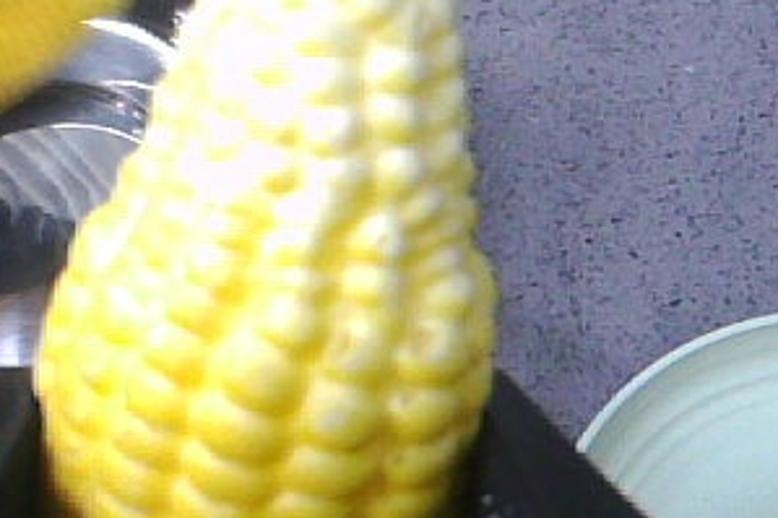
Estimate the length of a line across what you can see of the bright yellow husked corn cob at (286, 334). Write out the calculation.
True size ≈ 3.7 cm
Endpoints: (48, 311), (491, 354)
Size in pixels = √((491 − 48)² + (354 − 311)²) = 445 px
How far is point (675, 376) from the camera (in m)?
0.405
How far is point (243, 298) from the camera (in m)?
0.096
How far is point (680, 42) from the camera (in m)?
0.487
